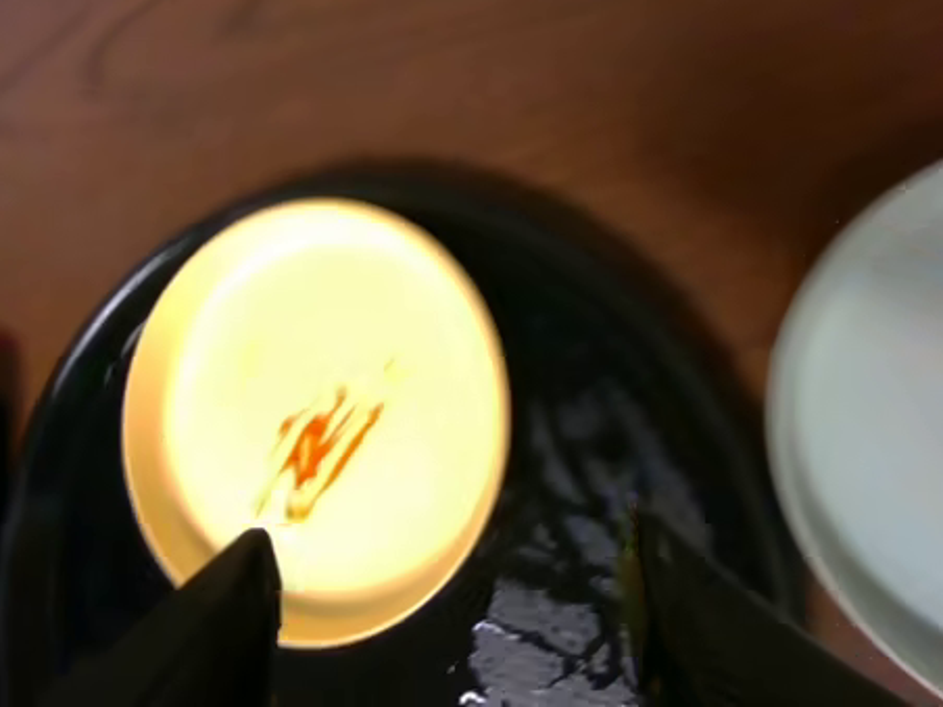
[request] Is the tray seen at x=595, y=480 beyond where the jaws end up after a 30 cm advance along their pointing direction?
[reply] No.
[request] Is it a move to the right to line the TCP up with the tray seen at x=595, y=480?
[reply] Yes.
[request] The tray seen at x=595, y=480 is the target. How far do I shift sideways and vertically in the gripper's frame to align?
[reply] 6.2 cm right; 9.0 cm down.
